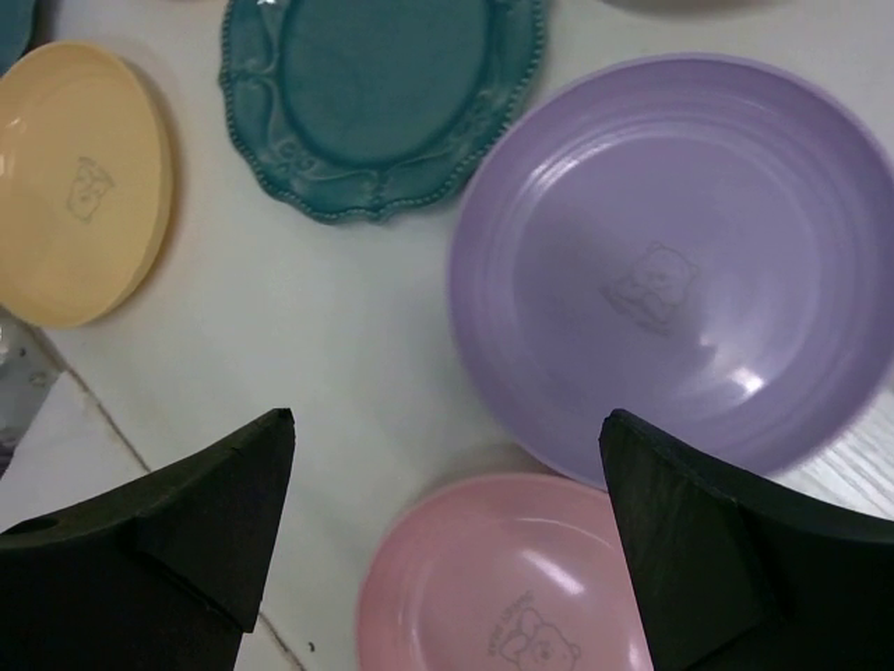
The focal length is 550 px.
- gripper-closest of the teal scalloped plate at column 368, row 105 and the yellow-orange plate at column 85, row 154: the teal scalloped plate
